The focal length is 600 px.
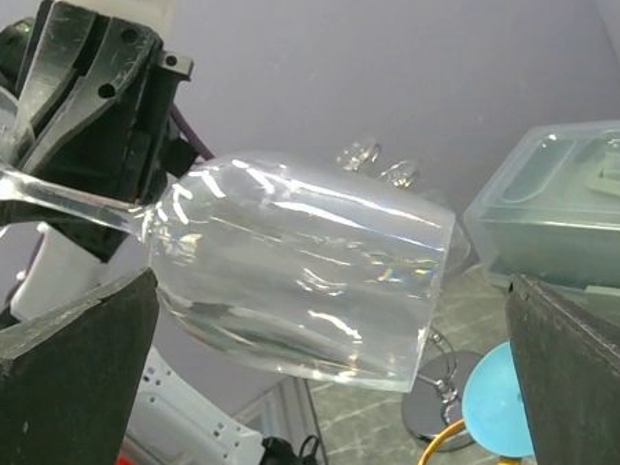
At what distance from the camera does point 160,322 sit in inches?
38.75

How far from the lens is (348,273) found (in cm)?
17.9

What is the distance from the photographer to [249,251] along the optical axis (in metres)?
0.183

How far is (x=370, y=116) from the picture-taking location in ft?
2.944

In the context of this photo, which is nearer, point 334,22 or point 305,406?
point 334,22

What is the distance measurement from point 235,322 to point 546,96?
0.883 m

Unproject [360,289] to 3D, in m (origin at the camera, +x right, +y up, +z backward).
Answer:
(0.015, -0.017, -0.178)

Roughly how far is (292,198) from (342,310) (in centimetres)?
3.8

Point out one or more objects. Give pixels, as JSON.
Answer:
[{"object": "wine glass", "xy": [301, 267]}]

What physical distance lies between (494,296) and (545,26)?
425mm

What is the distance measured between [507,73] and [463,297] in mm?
361

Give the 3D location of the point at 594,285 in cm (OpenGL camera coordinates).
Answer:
(31.4, -5.9, -63.9)

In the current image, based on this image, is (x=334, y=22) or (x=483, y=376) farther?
(x=334, y=22)

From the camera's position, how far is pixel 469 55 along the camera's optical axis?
88.5 centimetres

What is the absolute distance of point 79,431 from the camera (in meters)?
0.112

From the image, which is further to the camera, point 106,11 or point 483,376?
point 483,376

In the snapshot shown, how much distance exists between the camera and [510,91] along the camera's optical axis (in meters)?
0.918

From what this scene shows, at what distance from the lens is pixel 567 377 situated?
0.342 ft
